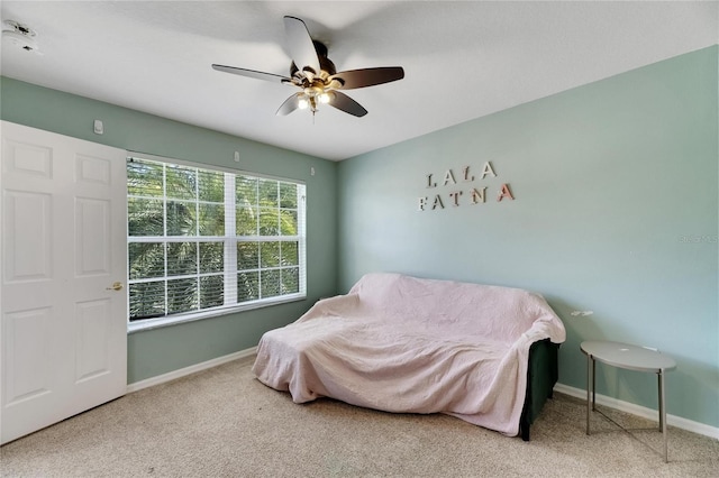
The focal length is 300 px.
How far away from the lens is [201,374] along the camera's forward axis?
299 centimetres

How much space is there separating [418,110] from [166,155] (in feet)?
8.02

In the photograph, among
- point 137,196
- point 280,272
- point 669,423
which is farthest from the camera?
point 280,272

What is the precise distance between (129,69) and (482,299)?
10.8ft

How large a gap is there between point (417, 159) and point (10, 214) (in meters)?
3.45

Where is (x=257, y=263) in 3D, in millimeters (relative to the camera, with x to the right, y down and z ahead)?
(-1242, 295, 3684)

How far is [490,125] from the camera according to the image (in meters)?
2.95

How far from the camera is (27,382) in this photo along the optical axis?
6.73ft

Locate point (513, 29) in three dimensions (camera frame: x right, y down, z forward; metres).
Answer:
(0.90, -1.22, 1.76)

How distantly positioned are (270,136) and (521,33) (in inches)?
101

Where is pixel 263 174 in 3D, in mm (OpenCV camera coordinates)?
(-1162, -782, 3650)

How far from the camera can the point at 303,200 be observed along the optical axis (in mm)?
4117

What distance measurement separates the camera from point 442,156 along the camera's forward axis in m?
3.31

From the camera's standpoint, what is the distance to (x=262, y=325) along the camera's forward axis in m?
3.63

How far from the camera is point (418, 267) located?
11.7 ft

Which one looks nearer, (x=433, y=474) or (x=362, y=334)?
(x=433, y=474)

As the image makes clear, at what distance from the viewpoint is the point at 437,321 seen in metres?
2.90

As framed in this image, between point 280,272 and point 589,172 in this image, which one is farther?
point 280,272

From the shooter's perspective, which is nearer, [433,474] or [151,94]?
[433,474]

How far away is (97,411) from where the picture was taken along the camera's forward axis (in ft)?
7.64

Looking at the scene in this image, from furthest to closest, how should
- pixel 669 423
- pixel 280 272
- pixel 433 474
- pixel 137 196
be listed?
pixel 280 272 > pixel 137 196 > pixel 669 423 > pixel 433 474

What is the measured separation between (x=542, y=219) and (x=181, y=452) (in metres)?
3.21

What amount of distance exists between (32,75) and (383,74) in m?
2.53
